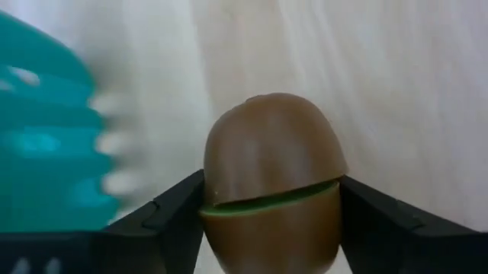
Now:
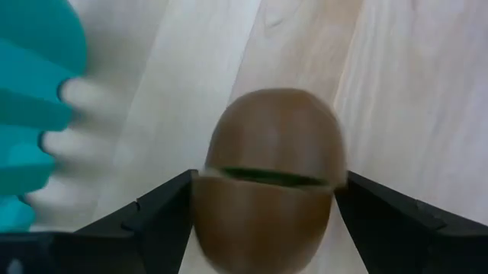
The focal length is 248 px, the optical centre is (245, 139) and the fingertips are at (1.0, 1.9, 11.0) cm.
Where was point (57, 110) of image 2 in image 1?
[91, 117]
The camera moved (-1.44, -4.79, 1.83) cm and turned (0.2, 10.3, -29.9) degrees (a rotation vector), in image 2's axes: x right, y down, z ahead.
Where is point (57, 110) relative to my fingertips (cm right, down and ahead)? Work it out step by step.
In image 1: (91, 117)
Lens distortion: small
Corrected for the turn = (91, 117) rotated by (-0.2, -10.3, 29.9) degrees = (61, 19)
Disparity in y = 19 − 110 = -91 px
Pixels from centre = 19 − 139 = -120 px
Depth = (focal length × move down − pixels from centre × move ahead) ÷ disparity = (248 × (-4.79) − (-120) × 1.83) ÷ (-91) = (-1187.92 − (-219.6)) ÷ (-91) = -968.32 ÷ (-91) = 10.6 cm
Right of the camera = (x − centre x) × depth ÷ focal length = (57 − 245) × 10.6 ÷ 248 = -8.0 cm
Down from the camera = (y − centre y) × depth ÷ focal length = (110 − 139) × 10.6 ÷ 248 = -1.2 cm
Offset = (right, down, depth) − fingertips = (-8.0, -1.2, 10.6) − (1.0, 1.9, 11.0) = (-9.0, -3.1, -0.4) cm
Would closing now pinch that exact spot? no
